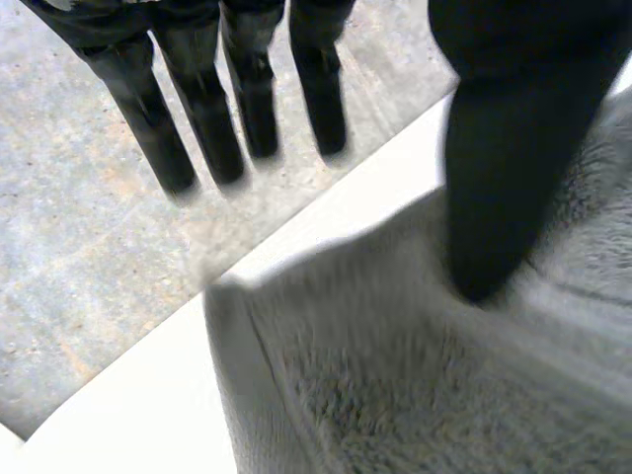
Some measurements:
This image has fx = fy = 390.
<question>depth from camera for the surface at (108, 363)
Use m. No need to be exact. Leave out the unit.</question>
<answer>0.44</answer>
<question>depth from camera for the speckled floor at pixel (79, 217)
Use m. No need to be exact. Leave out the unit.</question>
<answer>0.42</answer>
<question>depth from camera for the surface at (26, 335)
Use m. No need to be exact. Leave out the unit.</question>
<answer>0.42</answer>
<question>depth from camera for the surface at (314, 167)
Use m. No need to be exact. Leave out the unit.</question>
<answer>0.50</answer>
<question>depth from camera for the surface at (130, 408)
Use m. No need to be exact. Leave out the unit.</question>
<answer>0.31</answer>
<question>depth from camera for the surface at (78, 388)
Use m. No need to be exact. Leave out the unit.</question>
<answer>0.44</answer>
